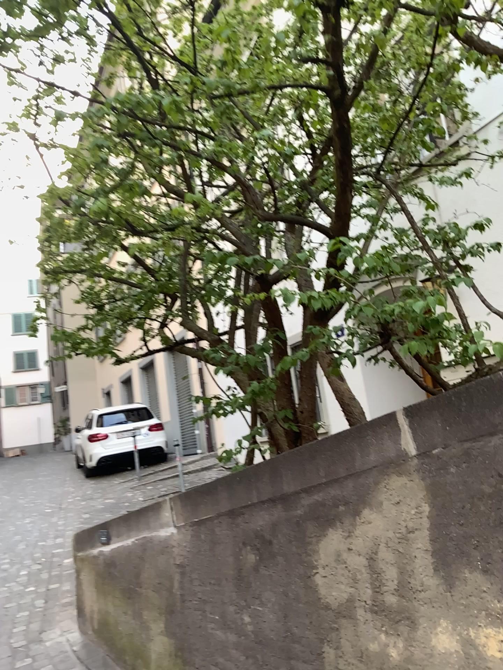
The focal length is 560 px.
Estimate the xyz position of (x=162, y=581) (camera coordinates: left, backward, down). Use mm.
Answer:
(448, -2791, 1235)

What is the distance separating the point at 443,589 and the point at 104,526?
2.39 m

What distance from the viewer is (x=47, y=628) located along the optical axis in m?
3.78

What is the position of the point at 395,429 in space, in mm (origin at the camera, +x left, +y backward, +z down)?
(-434, -1701, 292)

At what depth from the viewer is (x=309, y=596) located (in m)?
1.95

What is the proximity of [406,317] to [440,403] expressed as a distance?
10.5 inches

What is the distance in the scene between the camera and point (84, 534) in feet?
11.6

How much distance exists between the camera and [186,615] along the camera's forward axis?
8.55 ft

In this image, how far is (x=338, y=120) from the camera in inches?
80.1

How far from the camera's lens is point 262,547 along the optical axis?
86.3 inches

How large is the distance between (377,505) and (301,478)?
1.17ft

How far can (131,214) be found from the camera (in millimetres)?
2570

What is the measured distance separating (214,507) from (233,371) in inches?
24.1

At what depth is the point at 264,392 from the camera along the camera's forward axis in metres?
2.18

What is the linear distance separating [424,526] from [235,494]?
0.94m

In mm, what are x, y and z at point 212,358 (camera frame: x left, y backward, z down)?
(175, -2441, 111)

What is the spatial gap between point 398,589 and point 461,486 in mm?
390

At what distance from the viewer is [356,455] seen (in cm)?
183
